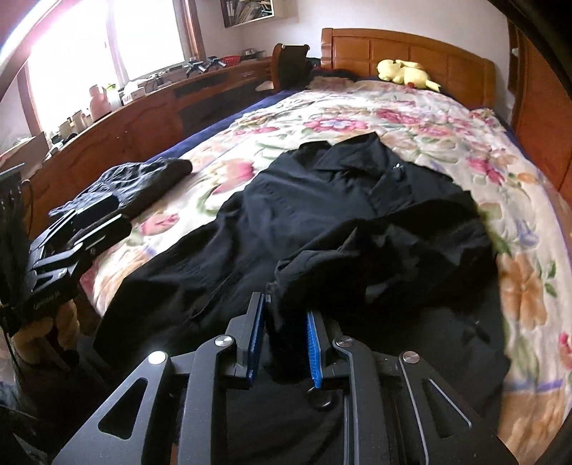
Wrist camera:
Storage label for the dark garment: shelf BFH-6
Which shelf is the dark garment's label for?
The label says it goes on shelf BFH-6.
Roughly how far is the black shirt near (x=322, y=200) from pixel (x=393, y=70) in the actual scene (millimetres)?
1403mm.
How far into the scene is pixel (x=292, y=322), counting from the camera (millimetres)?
109mm.
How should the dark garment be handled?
Grip the fabric lightly and lift it slowly so it doesn't snag or drag other things along.
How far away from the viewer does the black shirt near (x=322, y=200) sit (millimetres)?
329mm.
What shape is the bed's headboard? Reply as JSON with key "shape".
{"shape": "wide rectangle with a gently curved top"}
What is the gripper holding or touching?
The gripper's jaws are pinching a bunched-up part of the dark garment on the bed.
